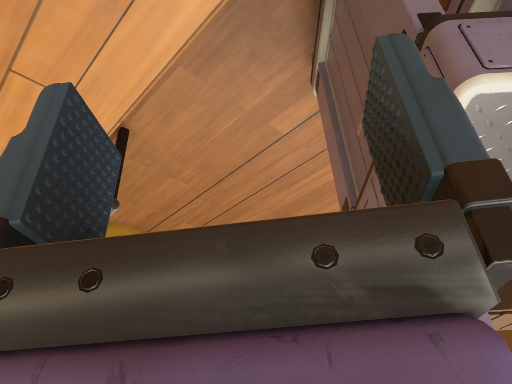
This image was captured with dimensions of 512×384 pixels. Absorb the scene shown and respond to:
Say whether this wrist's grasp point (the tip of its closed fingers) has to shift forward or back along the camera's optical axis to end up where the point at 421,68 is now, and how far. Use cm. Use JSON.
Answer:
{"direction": "back", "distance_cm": 3.1}

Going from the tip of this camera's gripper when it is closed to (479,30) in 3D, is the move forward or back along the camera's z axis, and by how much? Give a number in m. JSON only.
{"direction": "forward", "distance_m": 0.343}

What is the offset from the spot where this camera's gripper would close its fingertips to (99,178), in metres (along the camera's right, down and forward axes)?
(-0.045, 0.026, -0.002)

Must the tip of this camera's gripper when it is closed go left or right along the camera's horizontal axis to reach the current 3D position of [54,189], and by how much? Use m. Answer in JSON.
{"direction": "left", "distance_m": 0.047}

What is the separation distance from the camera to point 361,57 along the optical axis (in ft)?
2.872

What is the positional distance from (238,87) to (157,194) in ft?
3.250

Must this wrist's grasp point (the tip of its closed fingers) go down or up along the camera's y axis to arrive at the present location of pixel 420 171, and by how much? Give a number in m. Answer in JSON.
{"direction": "down", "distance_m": 0.026}

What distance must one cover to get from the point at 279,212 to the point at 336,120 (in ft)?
4.855

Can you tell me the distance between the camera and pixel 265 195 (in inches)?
92.97

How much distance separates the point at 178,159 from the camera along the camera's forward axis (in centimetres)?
200.7

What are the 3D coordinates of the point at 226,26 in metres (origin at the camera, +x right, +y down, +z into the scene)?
(-0.111, -0.621, 1.364)

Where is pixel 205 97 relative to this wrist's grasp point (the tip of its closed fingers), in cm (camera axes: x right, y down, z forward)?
(-22.0, -39.8, 151.9)

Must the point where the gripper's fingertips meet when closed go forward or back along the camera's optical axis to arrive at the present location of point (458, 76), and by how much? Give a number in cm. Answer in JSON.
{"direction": "forward", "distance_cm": 31.8}

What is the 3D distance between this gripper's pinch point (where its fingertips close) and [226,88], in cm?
154.8

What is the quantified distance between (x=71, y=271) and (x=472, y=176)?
0.082m

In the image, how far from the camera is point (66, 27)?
1.693 ft

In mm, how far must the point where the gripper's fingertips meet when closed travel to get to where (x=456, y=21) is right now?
497

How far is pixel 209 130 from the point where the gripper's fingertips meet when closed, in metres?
1.737

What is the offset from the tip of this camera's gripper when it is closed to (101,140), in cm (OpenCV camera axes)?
(-4.6, 1.2, 0.4)

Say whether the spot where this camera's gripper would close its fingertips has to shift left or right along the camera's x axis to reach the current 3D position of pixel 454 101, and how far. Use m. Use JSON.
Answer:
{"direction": "right", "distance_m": 0.058}
